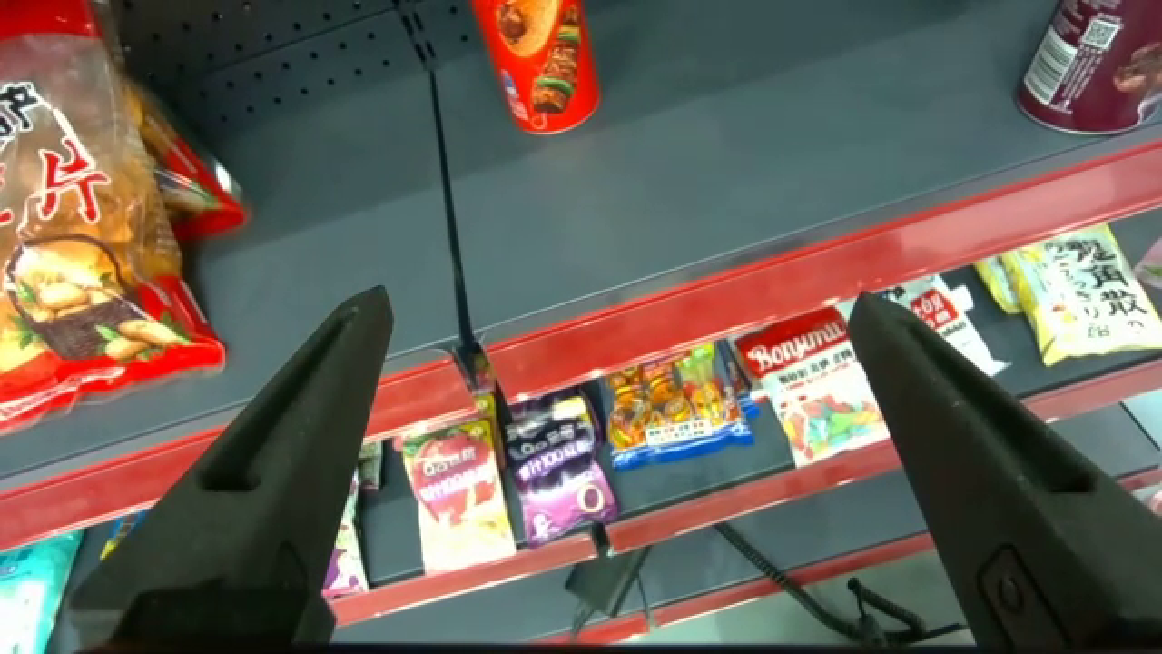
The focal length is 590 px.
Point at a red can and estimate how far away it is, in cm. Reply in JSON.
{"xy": [534, 29], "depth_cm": 35.0}
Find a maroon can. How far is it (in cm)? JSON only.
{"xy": [1092, 84], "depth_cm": 30.2}
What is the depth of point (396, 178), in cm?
42.3
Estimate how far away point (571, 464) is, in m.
0.692
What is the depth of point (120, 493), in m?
0.359
